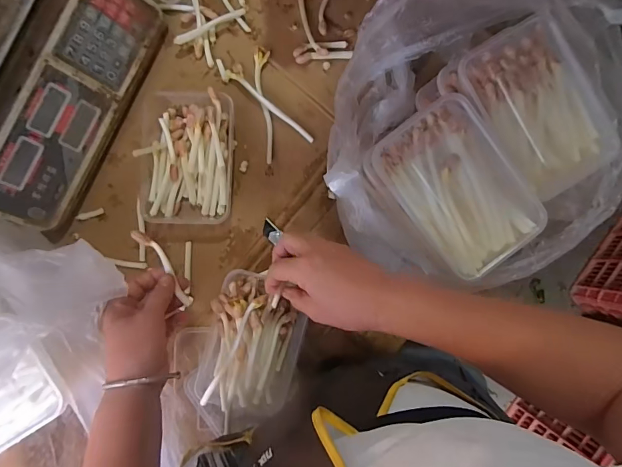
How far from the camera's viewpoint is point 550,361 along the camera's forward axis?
31.6 cm

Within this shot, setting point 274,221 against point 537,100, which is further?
point 274,221

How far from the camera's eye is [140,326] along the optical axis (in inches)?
15.54

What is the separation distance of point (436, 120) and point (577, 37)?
7.81 inches

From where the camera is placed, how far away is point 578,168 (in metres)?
0.408

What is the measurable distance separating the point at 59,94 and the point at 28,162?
0.088 m

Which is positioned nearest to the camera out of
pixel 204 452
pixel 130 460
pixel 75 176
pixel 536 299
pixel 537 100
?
pixel 130 460

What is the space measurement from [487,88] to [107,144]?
45.9 centimetres

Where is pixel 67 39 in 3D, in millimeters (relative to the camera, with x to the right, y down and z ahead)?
(-283, -225, 462)

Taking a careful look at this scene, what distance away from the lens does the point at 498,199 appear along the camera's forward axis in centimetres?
40.3

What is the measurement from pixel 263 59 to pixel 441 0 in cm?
22.5

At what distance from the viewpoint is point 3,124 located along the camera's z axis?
0.450m

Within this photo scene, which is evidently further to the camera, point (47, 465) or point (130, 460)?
point (47, 465)

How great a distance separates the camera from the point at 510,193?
403 millimetres

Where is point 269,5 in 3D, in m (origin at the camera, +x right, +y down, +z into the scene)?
(-0.054, -0.300, 0.526)

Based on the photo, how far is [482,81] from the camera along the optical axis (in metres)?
0.395

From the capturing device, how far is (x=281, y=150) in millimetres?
535

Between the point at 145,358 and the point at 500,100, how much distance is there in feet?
1.401

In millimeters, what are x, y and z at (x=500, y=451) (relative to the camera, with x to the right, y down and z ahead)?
(94, 109, 198)

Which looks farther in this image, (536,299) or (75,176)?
(536,299)

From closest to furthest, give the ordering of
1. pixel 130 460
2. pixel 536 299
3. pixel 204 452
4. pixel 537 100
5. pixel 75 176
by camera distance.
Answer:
pixel 130 460 → pixel 537 100 → pixel 204 452 → pixel 75 176 → pixel 536 299

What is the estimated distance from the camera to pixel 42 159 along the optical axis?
1.568 feet

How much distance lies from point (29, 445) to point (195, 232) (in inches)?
13.51
